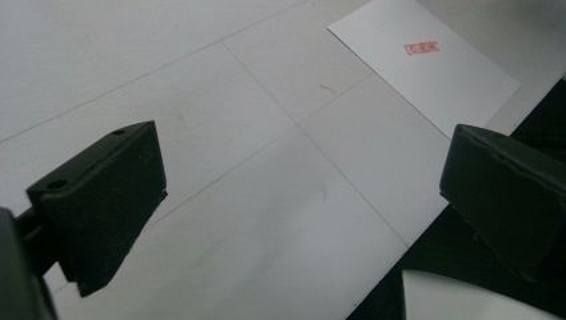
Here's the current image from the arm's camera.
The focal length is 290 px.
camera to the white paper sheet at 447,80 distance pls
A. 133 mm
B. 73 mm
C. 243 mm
C.
